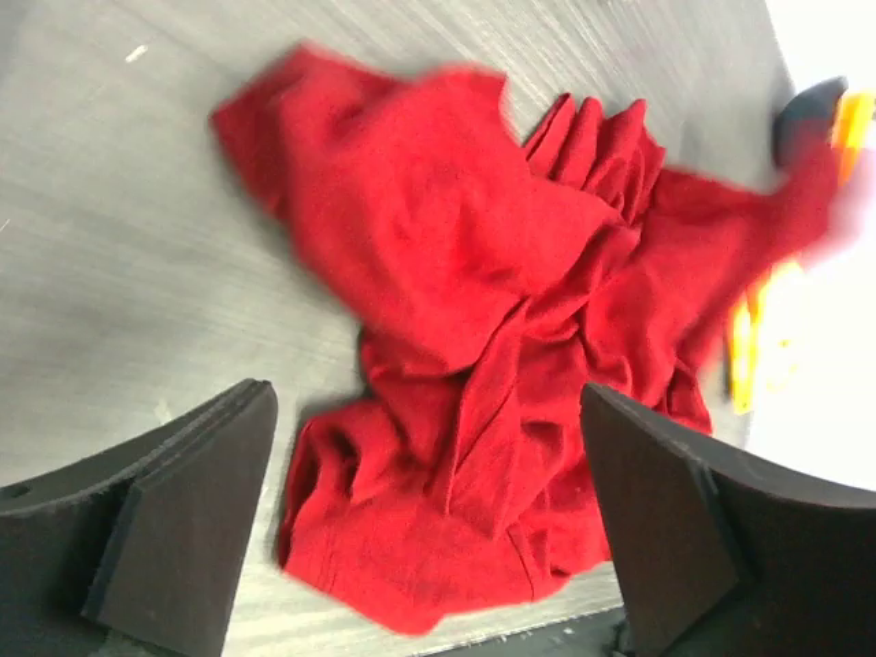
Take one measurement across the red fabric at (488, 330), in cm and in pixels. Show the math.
True size ≈ 26.8 cm
Edge pixels: (430, 627), (526, 144)
Size in pixels = sqrt((526 - 430)^2 + (627 - 144)^2) = 492 px
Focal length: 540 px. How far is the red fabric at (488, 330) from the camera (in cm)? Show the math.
Depth = focal length * true size / size in pixels = 540 * 26.8 / 492 = 29.4 cm
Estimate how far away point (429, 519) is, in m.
0.269
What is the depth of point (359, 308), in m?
0.211
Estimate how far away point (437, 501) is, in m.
0.253
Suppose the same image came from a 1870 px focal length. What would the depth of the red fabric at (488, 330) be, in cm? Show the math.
Depth = focal length * true size / size in pixels = 1870 * 26.8 / 492 = 101.9 cm
